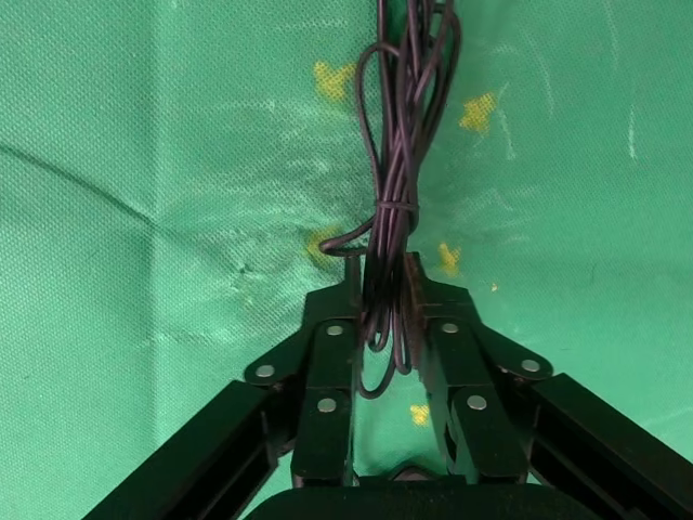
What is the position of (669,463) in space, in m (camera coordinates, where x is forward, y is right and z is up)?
(0.075, 0.052, -0.033)

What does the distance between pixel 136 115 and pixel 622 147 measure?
185 millimetres

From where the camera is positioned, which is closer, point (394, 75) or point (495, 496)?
point (495, 496)

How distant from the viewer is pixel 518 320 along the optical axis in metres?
0.212

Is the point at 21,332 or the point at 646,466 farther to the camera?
the point at 21,332

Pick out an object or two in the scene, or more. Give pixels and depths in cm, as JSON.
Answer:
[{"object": "mouse", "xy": [402, 141], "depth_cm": 14.4}]

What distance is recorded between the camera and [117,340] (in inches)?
6.96

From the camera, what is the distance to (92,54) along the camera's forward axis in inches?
5.65

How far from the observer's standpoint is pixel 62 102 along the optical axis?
14.6 cm

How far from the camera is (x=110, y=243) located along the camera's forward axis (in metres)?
0.164

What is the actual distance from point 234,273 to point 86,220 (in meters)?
0.052

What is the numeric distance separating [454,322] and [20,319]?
151 millimetres

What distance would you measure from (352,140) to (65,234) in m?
0.103

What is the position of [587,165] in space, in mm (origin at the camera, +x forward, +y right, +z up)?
(192, 99, 39)

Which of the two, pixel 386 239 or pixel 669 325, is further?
pixel 669 325

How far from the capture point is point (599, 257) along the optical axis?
21.0cm

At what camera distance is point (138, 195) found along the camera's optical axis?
16.0 cm

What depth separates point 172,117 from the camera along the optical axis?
15.4cm
